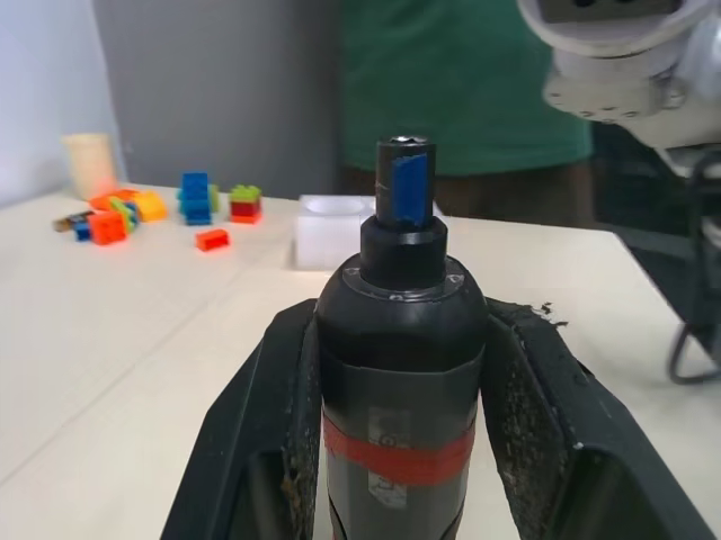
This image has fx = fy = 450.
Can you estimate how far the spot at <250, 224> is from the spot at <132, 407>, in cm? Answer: My estimate is 33.3 centimetres.
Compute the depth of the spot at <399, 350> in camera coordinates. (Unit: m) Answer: Around 0.074 metres.
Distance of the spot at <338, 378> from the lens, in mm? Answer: About 82 millimetres.
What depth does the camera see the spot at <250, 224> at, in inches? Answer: Looks like 22.1 inches.
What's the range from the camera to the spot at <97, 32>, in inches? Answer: 30.5 inches, roughly.
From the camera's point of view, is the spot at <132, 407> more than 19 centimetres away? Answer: Yes
